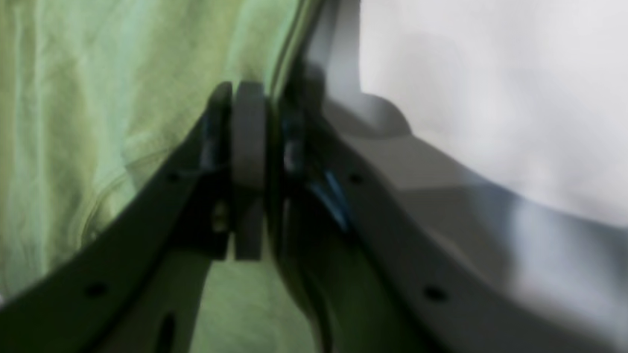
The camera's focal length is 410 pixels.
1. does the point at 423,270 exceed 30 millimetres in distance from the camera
yep
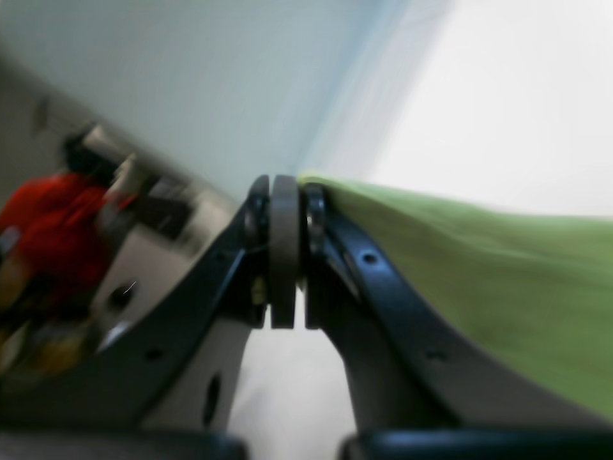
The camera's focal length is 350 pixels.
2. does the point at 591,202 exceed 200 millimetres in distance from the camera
yep
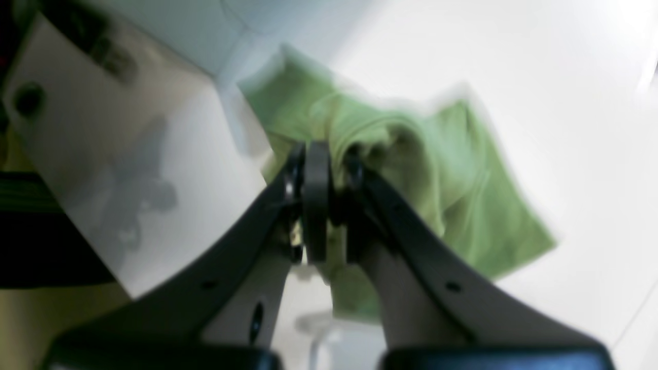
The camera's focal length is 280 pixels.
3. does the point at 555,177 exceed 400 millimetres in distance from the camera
nope
